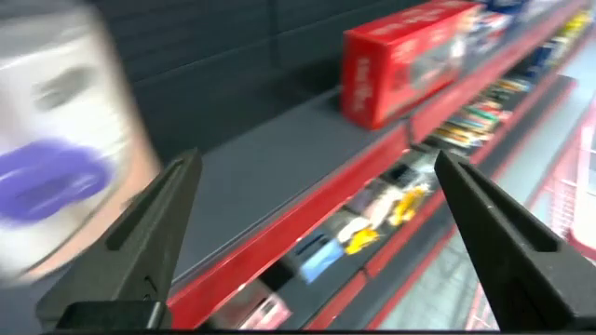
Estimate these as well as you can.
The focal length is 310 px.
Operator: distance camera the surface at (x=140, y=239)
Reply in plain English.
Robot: Maybe 0.086 m.
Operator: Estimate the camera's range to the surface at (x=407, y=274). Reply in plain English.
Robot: Estimated at 1.126 m.
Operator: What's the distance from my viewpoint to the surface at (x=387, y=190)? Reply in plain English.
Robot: The depth is 0.803 m.
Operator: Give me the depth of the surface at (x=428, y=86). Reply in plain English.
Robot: Roughly 0.458 m.
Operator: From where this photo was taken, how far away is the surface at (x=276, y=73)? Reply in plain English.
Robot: Looks like 0.613 m.
